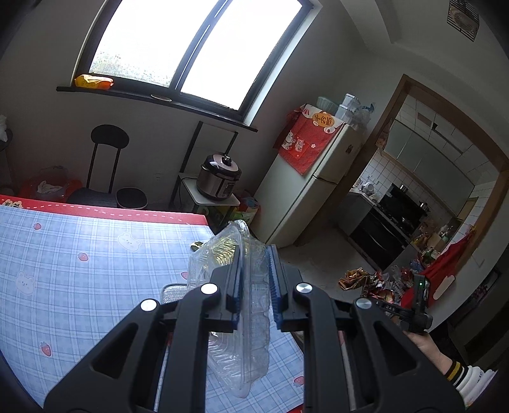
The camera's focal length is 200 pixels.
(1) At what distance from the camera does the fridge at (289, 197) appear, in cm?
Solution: 168.1 cm.
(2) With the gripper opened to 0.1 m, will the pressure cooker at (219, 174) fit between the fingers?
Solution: No.
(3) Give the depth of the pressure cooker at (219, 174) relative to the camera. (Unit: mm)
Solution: 1231 mm.
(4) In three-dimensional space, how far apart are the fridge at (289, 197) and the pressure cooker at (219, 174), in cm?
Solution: 69.8 cm.
